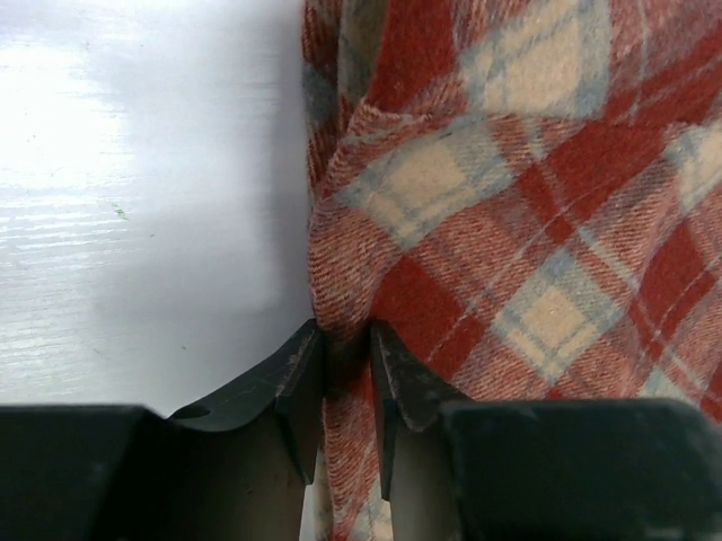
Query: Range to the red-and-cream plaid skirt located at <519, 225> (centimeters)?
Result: Maybe 14.9 centimeters.
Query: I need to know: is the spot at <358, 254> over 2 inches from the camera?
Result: Yes
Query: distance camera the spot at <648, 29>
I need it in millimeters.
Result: About 132 millimeters.
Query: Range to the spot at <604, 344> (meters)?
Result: It's about 0.180 meters away.
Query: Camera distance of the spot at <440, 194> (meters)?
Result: The spot at <440, 194> sits about 0.134 meters away.
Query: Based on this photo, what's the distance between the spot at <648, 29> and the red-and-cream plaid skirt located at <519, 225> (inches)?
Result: Close to 2.7 inches.
